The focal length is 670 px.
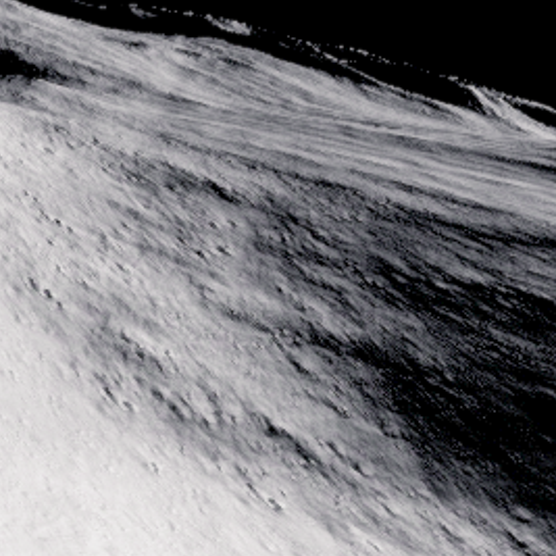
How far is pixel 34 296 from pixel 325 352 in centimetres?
2054

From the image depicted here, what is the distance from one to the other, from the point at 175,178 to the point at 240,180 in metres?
9.93

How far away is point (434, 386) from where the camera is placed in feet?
155

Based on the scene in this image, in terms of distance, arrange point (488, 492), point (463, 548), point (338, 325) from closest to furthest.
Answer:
point (463, 548) < point (488, 492) < point (338, 325)

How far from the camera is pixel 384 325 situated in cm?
5296

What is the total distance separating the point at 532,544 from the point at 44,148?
49381 mm

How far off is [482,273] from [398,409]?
2923 cm

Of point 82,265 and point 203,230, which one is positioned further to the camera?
point 203,230

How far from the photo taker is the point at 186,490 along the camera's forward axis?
26.6 m

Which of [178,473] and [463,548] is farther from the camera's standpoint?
[463,548]

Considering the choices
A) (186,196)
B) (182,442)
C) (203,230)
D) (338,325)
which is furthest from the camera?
(186,196)

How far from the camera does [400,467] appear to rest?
38185mm

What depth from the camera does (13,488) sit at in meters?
18.9

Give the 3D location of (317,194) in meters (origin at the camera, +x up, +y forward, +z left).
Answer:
(9.94, 81.40, -4.16)

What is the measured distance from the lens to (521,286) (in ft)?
222

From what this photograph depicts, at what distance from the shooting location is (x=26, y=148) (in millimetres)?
56805

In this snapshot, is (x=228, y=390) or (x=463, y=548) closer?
(x=463, y=548)

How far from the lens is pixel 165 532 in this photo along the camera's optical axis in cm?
2215

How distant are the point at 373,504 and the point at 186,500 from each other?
11.7 meters

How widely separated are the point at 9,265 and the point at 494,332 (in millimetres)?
38737

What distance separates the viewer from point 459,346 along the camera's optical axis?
53.2 meters

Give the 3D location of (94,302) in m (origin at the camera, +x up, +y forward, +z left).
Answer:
(-1.47, 37.45, 10.75)

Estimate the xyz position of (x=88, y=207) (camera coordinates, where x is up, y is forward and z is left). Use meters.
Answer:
(5.63, 51.34, 15.25)
